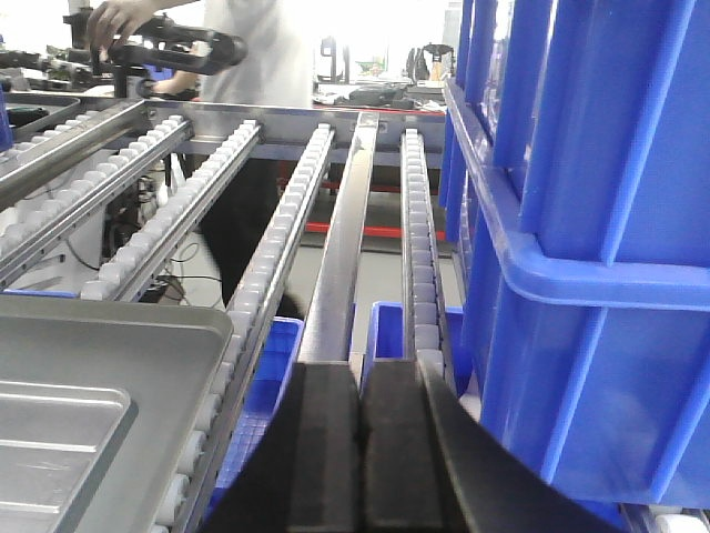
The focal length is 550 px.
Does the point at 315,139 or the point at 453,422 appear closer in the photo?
the point at 453,422

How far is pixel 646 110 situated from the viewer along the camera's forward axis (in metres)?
0.212

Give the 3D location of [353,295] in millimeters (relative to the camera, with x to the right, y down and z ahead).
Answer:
(-1, 48, 546)

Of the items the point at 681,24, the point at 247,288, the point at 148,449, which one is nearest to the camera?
the point at 681,24

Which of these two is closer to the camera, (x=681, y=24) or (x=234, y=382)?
(x=681, y=24)

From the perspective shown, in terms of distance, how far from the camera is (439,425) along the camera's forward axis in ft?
0.290

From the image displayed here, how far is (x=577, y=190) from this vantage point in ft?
0.780

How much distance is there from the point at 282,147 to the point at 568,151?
1080 millimetres

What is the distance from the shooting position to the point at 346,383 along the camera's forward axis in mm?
101

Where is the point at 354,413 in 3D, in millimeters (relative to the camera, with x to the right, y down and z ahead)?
(0, 28, 94)

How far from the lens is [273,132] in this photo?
4.095 ft

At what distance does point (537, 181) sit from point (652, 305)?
7.3 cm

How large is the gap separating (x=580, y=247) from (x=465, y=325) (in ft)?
0.657

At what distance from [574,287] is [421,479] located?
17.5cm

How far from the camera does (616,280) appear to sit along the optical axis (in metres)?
0.233

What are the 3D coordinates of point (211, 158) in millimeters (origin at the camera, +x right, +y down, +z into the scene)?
(-263, -166, 1018)

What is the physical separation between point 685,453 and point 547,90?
0.686ft

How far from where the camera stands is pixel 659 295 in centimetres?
23.4

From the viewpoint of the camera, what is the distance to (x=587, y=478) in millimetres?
309

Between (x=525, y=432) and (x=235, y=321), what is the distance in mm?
236

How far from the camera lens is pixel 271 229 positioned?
74.7 centimetres

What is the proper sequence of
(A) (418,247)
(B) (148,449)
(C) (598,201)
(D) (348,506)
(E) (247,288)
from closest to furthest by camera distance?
(D) (348,506) → (C) (598,201) → (B) (148,449) → (E) (247,288) → (A) (418,247)

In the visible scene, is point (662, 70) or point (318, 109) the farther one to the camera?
point (318, 109)
